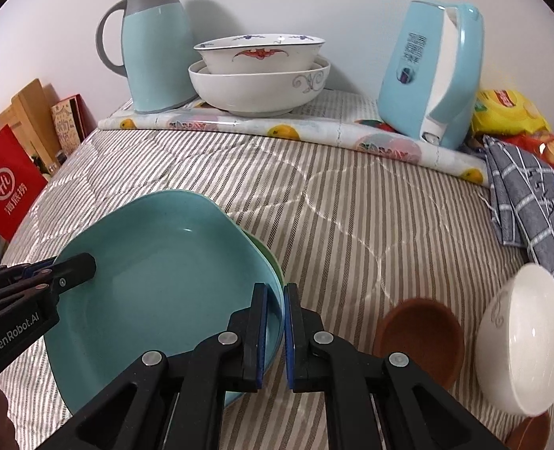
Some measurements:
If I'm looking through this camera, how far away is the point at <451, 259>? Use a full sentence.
From where the picture was taken, the point at <451, 259> is about 18.5 cm away.
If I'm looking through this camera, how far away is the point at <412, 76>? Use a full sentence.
From where the picture was taken, the point at <412, 76> is about 22.5 cm away.
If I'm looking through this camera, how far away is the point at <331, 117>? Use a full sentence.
From where the picture was taken, the point at <331, 117> is about 31.7 cm away.
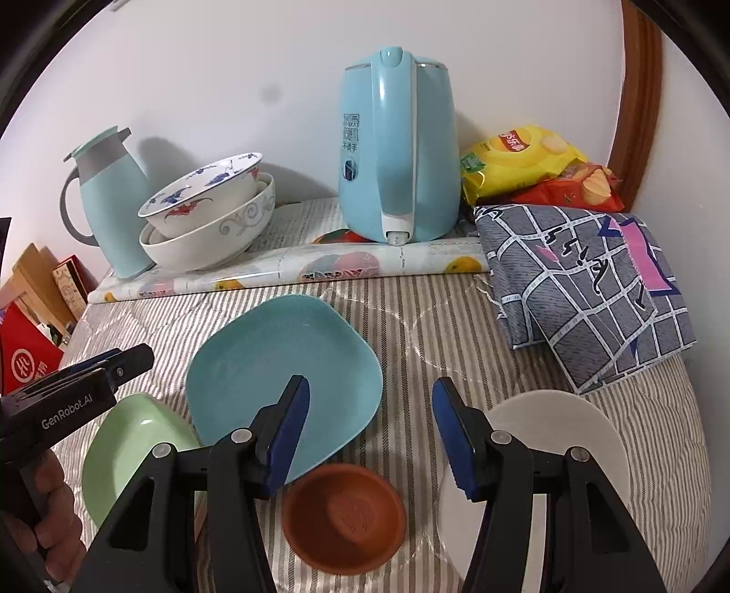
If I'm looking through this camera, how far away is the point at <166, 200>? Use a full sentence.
From where the picture was taken, the point at <166, 200> is about 30.3 cm away.
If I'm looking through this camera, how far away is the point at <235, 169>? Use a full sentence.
From where the picture was taken, the point at <235, 169> is about 34.4 cm away.
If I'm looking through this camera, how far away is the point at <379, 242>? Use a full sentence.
From where the picture was taken, the point at <379, 242> is about 30.1 cm away.
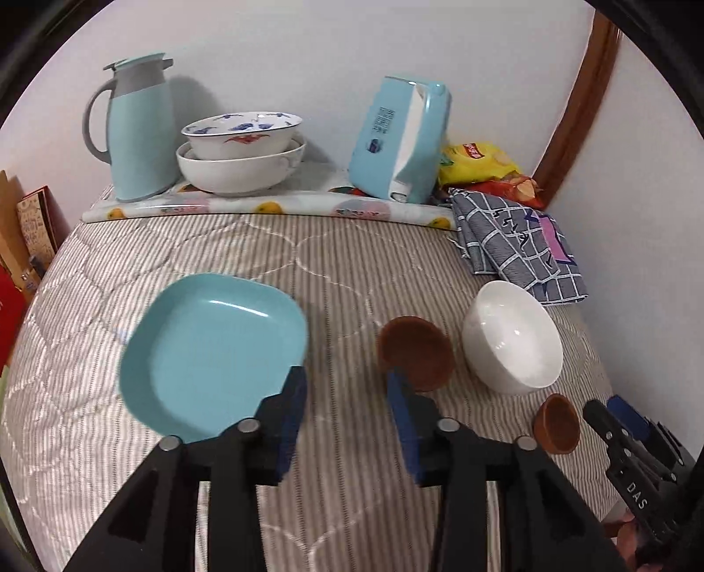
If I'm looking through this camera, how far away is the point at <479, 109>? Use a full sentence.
From where the picture was taken, the point at <479, 109> is about 39.7 cm away.
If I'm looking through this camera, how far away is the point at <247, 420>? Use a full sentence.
From where the picture was taken, the point at <247, 420> is about 7.8 cm away.
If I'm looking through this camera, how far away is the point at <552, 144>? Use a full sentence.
From where the picture was taken, the point at <552, 144> is about 43.3 cm away.
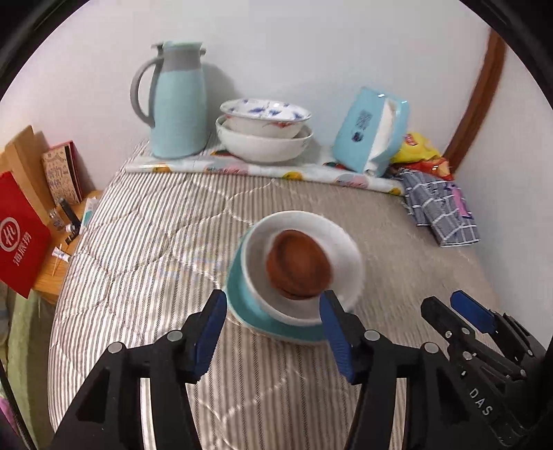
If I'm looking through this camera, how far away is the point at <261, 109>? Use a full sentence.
From where the picture was taken, the point at <261, 109> is about 42.7 cm away.
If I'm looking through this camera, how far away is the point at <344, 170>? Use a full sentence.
From where the picture was taken, the point at <344, 170> is about 41.2 cm away.
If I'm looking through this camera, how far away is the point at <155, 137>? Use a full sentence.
From where the picture was taken, the point at <155, 137> is about 34.0 cm away.
